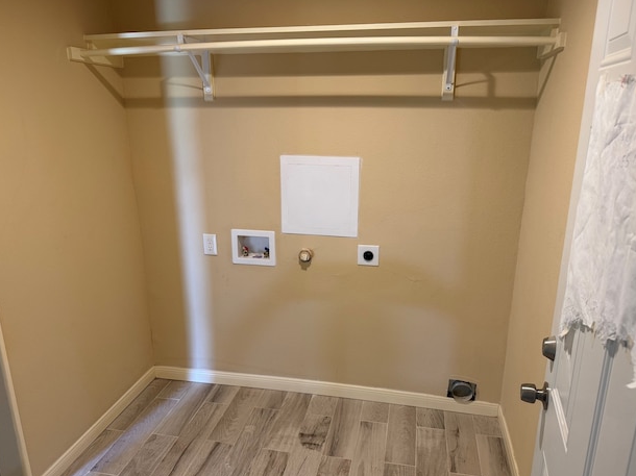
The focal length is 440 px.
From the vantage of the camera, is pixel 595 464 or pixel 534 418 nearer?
pixel 595 464

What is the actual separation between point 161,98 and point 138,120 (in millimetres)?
186

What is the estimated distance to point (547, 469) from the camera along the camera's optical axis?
1.07m

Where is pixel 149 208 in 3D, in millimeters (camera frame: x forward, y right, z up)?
(2529, -963, 167)

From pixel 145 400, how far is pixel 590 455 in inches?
95.5

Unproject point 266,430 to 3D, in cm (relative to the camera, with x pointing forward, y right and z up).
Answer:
(235, -28, -103)

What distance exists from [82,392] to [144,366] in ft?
1.76

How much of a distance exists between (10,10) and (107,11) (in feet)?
2.05

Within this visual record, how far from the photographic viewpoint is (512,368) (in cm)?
217

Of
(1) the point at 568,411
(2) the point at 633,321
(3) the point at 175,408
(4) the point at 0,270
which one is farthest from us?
(3) the point at 175,408

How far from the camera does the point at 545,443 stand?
1.11 metres

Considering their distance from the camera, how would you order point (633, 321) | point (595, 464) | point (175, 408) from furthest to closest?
point (175, 408) > point (595, 464) > point (633, 321)

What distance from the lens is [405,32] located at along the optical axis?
6.39 ft

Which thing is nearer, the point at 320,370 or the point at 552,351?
the point at 552,351

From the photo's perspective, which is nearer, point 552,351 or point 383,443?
point 552,351

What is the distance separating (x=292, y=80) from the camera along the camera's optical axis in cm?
219

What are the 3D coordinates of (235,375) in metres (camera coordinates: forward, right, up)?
(2.72, -0.51, -0.85)

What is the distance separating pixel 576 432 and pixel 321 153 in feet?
5.50

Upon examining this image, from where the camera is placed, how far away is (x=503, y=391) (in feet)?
7.75

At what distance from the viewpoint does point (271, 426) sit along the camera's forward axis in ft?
7.79

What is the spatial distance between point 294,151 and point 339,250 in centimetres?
57

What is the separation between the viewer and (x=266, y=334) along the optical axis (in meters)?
2.60

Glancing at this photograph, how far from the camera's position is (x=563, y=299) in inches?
38.7
